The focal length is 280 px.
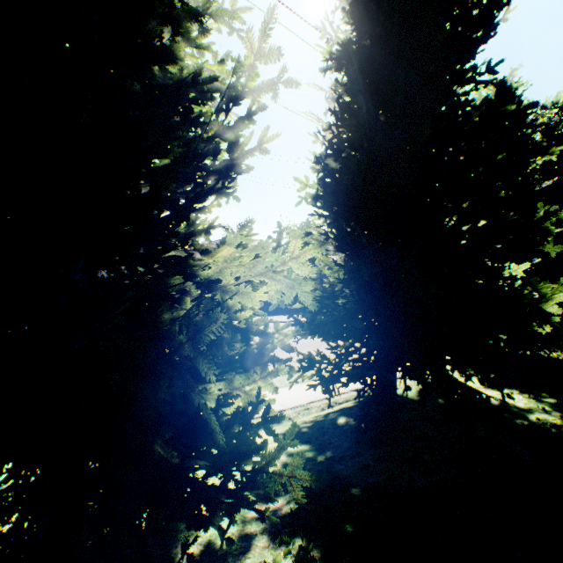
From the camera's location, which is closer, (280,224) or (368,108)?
(280,224)

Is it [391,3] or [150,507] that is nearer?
[150,507]

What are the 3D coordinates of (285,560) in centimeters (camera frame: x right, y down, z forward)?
(4, 263, 265)

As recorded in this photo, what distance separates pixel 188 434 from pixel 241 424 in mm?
439

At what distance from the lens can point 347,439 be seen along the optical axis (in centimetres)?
491

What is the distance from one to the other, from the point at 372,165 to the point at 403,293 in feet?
8.27

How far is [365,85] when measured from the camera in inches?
238

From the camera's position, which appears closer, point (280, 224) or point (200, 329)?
point (200, 329)

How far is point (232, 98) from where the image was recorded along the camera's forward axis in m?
2.55

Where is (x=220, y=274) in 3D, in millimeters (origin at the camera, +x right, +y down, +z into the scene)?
(-570, -61, 2623)

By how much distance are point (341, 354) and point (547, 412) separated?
12.4ft

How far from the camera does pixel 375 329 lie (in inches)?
239

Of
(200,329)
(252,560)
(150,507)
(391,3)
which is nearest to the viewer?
(200,329)

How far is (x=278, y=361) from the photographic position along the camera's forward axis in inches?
139

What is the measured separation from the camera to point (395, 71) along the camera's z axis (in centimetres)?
546

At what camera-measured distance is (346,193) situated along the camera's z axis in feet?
16.4

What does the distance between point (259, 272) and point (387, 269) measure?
106 inches

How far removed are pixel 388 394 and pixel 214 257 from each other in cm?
455

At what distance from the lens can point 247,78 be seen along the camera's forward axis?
247cm

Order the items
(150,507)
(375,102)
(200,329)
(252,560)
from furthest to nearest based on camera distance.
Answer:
(375,102)
(252,560)
(150,507)
(200,329)

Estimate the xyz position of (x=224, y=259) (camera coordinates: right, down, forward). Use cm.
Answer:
(-48, -19, 239)

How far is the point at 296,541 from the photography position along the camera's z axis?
9.39 feet

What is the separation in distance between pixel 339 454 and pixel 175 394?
12.9 feet
